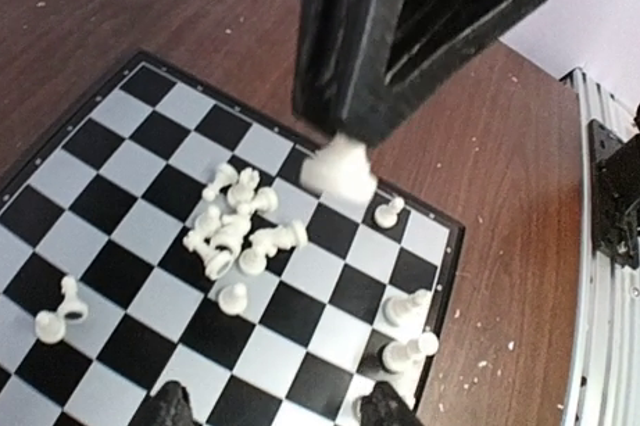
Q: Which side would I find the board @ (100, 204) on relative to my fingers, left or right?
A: left
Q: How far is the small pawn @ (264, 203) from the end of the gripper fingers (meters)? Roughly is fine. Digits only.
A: 0.19
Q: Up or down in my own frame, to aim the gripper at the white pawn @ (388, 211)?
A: down
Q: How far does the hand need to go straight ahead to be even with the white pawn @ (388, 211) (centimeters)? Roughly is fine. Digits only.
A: 21
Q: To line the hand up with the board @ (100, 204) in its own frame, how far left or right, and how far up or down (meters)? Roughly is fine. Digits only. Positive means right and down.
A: (-0.10, 0.04)
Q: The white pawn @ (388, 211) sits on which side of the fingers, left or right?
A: right
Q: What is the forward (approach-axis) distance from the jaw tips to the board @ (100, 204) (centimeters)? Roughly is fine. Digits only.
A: 17
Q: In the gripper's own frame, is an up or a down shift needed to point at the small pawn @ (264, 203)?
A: down
